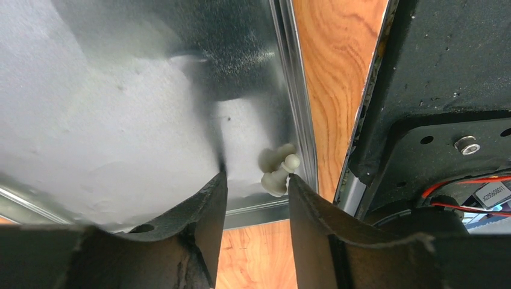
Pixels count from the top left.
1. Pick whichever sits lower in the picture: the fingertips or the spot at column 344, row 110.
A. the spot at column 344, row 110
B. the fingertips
B. the fingertips
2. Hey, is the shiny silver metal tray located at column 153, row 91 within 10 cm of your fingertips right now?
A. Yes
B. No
A. Yes
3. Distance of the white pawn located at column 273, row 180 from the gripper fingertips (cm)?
1.0 cm
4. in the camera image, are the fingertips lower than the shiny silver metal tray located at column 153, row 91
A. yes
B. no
A. yes
